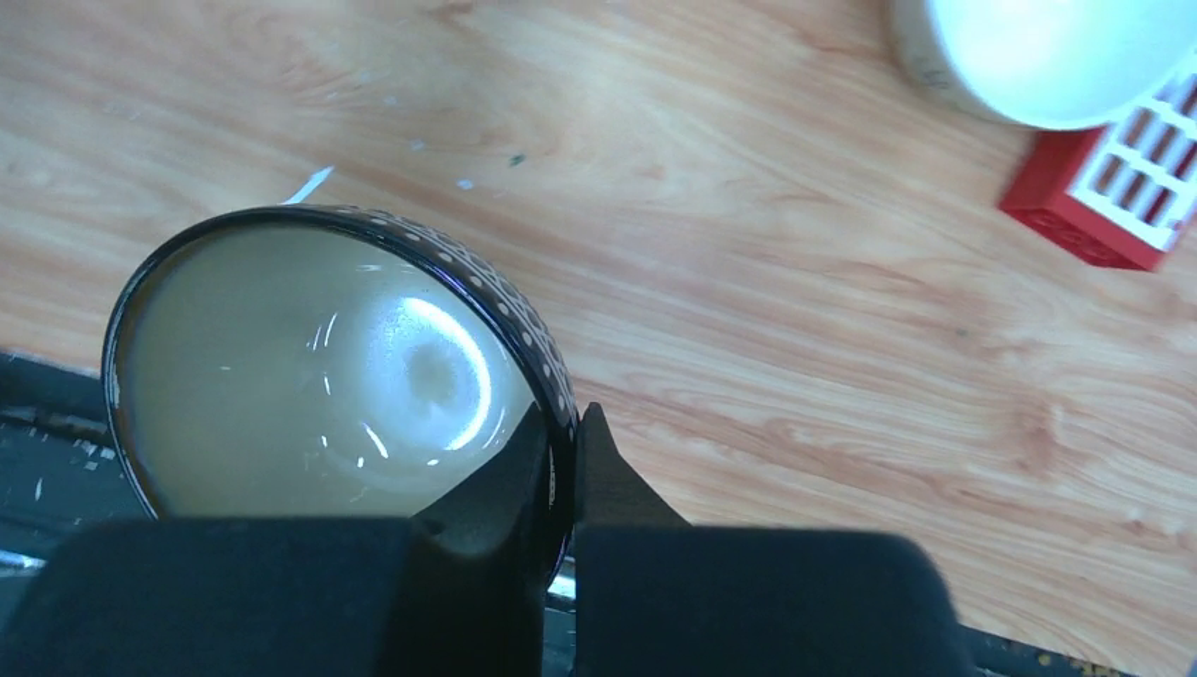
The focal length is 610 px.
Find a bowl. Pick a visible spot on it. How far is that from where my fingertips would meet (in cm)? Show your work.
Where the fingertips would meet: at (568, 415), depth ≈ 14.9 cm
Bowl: at (335, 374), depth ≈ 17.3 cm
Forward = object depth − fingertip depth = 17.3 − 14.9 = 2.4 cm
Right of the fingertips ≈ -6.8 cm
Down from the fingertips ≈ -0.8 cm
Distance = √(forward² + right² + down²) = √(2.4² + (-6.8)² + (-0.8)²) = 7.3 cm
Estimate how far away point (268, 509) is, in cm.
16.4
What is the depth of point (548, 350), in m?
0.136
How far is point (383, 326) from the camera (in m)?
0.173
